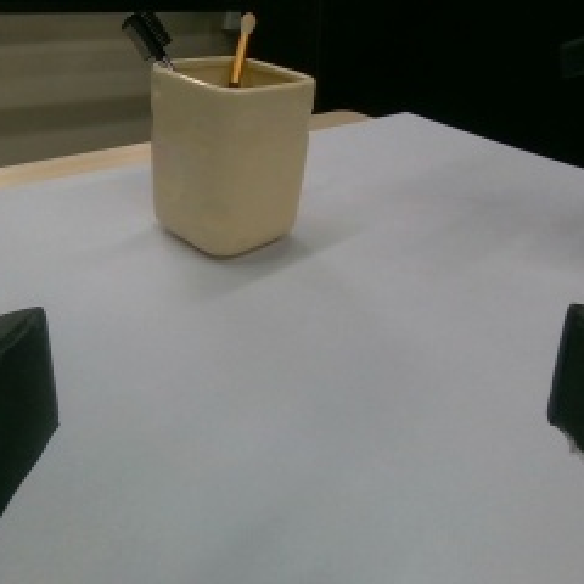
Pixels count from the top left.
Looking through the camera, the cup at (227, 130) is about 294 millimetres away.
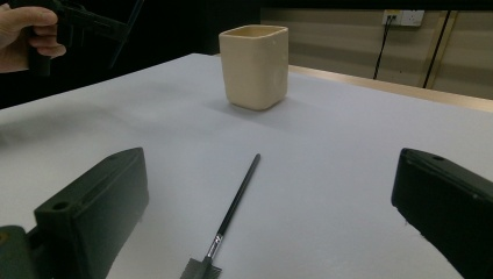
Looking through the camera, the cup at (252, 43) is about 328 millimetres away.
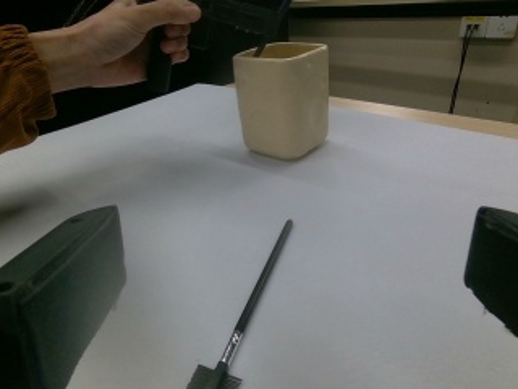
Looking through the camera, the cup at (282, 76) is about 336 millimetres away.
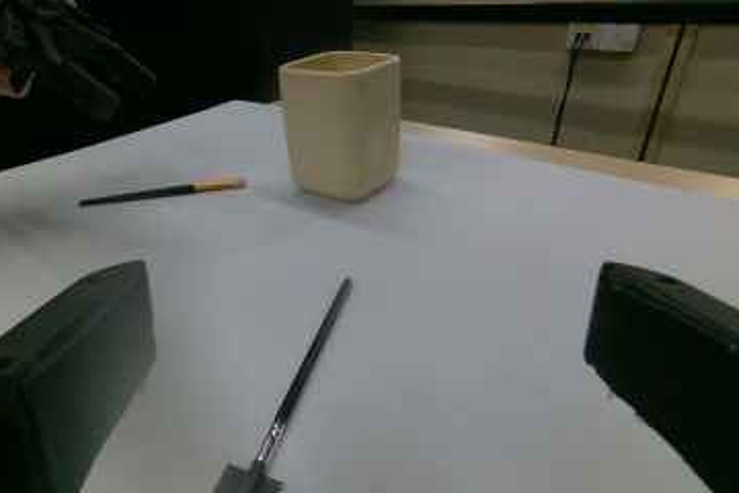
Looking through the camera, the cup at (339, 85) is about 329 millimetres away.
